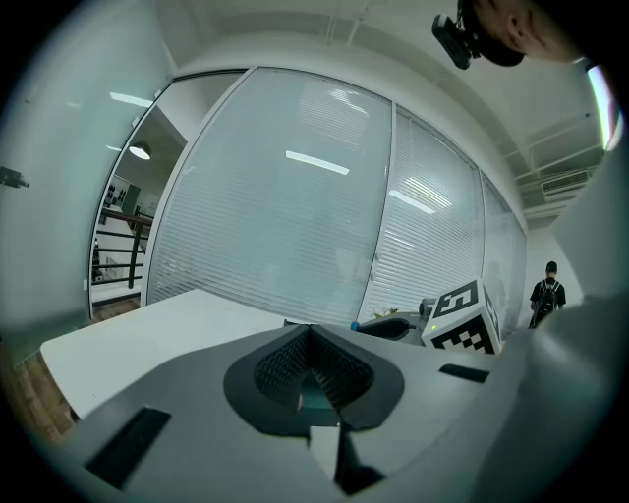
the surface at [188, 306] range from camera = 41 cm
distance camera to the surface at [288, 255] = 65 cm
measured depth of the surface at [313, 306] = 66 cm
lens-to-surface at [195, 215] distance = 60 cm
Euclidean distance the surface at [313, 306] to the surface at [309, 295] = 6 cm
